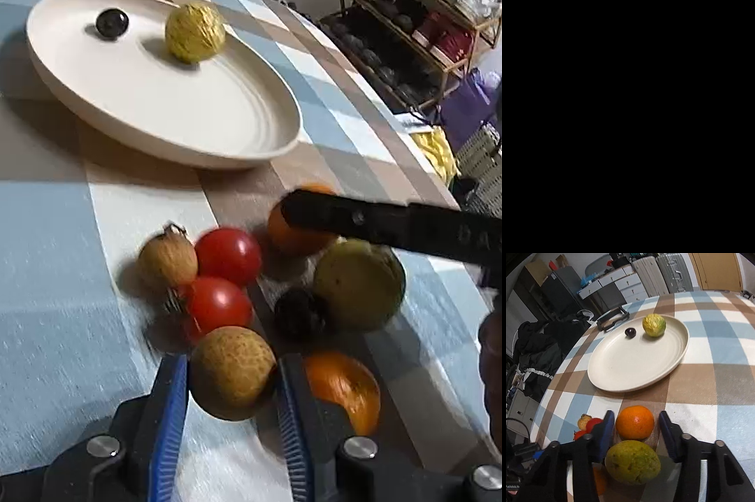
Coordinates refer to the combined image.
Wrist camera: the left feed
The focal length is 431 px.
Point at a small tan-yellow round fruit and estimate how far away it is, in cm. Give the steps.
Location: (231, 373)
Opposite edges: (232, 326), (232, 421)
Span in pixels = 421 - 326 = 95 px
True span: about 2.7 cm
Distance = focal length * true span / span in pixels = 431 * 2.7 / 95 = 12.2 cm
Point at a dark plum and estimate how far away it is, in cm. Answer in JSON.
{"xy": [300, 313], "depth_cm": 19.0}
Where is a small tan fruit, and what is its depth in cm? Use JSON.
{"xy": [167, 263], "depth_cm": 16.5}
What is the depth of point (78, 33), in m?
0.263
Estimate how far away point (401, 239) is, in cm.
15.8
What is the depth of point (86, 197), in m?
0.191
